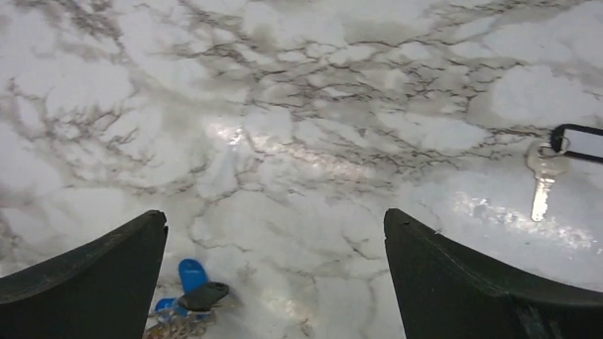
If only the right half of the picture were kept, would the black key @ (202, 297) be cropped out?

yes

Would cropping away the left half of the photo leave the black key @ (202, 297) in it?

no

